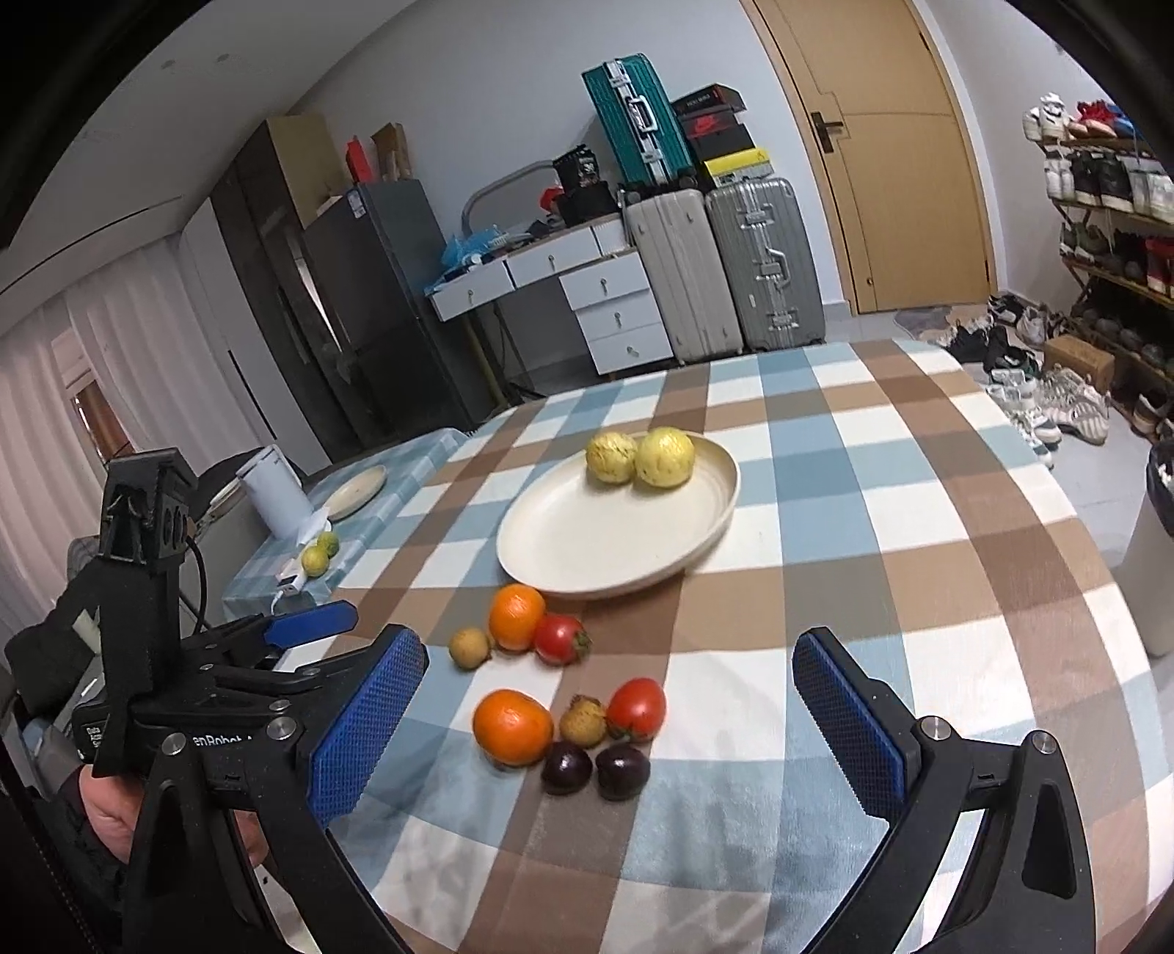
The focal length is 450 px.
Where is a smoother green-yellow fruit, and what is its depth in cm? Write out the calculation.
Location: (666, 455)
Edges: (665, 427), (665, 488)
Span in the image = 488 − 427 = 61 px
Actual span ≈ 4.9 cm
Depth = focal length × actual span ÷ span in the image = 450 × 4.9 ÷ 61 = 36.1 cm
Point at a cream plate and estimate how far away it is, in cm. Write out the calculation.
Location: (585, 538)
Edges: (497, 540), (736, 501)
Span in the image = √((736 − 497)² + (540 − 501)²) = 242 px
Actual span ≈ 19.0 cm
Depth = focal length × actual span ÷ span in the image = 450 × 19.0 ÷ 242 = 35.3 cm
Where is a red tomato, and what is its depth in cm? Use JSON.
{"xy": [637, 707], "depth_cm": 19.9}
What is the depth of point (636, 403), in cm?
56.3
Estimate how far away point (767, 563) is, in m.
0.275
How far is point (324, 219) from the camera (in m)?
1.576
